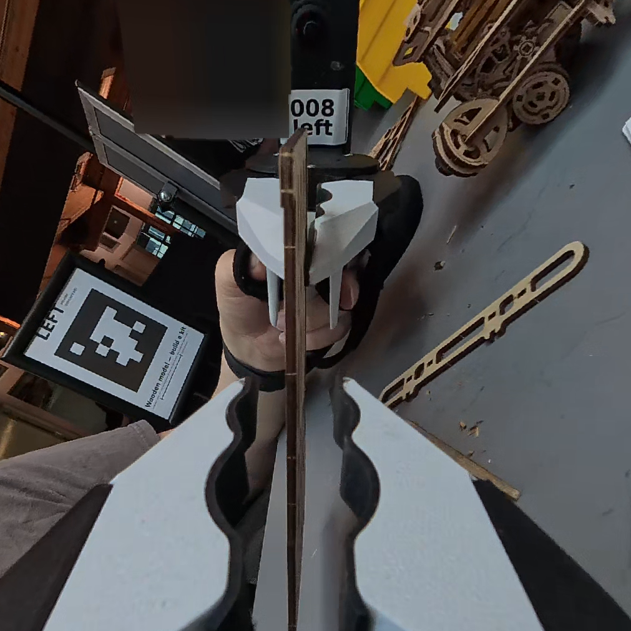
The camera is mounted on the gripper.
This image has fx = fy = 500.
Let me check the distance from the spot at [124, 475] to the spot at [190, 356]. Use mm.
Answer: roughly 914 mm
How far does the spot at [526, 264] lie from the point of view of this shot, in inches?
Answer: roughly 9.4 in
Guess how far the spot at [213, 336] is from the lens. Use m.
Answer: roughly 1.022 m
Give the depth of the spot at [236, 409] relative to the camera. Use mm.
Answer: roughly 116 mm
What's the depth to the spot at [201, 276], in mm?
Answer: roughly 1499 mm
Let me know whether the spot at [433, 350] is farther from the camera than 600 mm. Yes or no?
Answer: no
